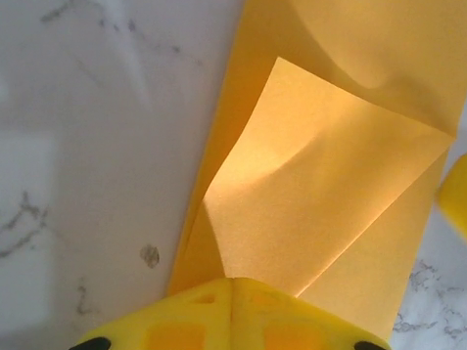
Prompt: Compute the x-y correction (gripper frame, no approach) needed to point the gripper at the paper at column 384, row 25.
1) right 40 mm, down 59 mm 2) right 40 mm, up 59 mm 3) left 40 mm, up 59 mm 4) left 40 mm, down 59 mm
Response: 2

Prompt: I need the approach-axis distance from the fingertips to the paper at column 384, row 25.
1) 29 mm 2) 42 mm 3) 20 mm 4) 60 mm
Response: 2

